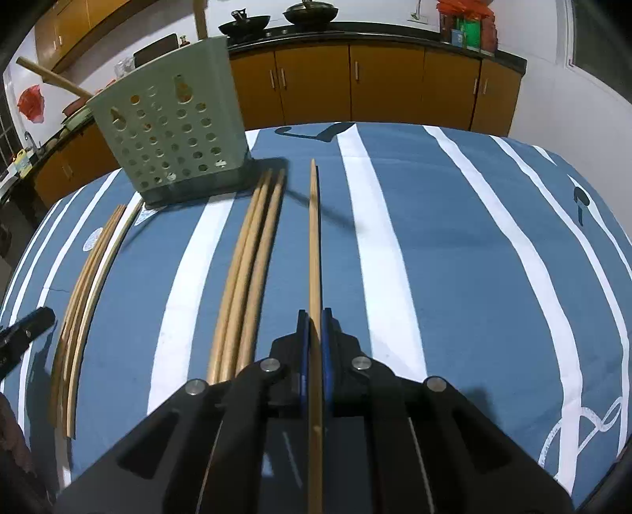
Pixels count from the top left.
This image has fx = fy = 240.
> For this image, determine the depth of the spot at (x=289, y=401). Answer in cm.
6.2
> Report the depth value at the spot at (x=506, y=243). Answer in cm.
15.5
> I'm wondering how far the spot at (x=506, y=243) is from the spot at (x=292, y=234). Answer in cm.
17.7
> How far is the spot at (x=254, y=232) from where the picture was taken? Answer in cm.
17.2
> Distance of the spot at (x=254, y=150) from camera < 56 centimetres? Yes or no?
Yes.
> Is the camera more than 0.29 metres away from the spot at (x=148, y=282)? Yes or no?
No.
